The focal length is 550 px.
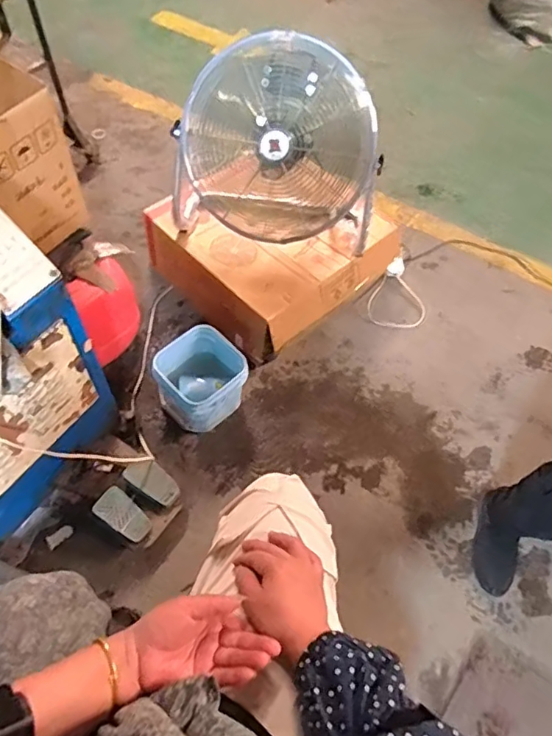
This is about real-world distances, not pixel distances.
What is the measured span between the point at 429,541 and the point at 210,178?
46.09 inches

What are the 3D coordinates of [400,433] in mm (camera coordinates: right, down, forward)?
(363, 192, 1597)

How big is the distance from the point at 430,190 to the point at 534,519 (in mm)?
1488

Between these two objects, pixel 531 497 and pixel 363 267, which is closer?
pixel 531 497

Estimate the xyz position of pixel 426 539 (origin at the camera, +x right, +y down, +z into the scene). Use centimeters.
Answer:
(39.0, 44.4, 142.2)

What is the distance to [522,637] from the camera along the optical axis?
4.405ft

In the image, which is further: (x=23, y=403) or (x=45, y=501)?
(x=45, y=501)

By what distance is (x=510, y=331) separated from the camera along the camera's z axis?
1819 millimetres

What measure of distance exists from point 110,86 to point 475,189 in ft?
5.553

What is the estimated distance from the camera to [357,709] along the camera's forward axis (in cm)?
46.7

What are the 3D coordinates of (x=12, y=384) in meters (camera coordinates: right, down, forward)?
(-0.480, 0.030, 1.000)

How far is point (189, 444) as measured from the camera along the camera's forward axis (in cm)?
153.0

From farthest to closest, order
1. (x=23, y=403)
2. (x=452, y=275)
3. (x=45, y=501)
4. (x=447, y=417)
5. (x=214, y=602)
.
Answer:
(x=452, y=275), (x=447, y=417), (x=45, y=501), (x=23, y=403), (x=214, y=602)

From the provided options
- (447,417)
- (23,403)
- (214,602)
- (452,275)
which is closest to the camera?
(214,602)

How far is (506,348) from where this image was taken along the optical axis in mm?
1783

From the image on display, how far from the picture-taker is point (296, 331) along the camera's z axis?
162.3 centimetres

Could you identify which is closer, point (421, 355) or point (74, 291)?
point (74, 291)

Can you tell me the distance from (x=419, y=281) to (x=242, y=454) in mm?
888

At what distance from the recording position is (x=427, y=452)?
156.2 centimetres

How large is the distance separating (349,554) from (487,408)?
632 mm

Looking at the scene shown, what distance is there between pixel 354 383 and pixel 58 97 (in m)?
1.508

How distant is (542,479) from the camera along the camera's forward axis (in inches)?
43.71

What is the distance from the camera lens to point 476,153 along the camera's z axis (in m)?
2.337
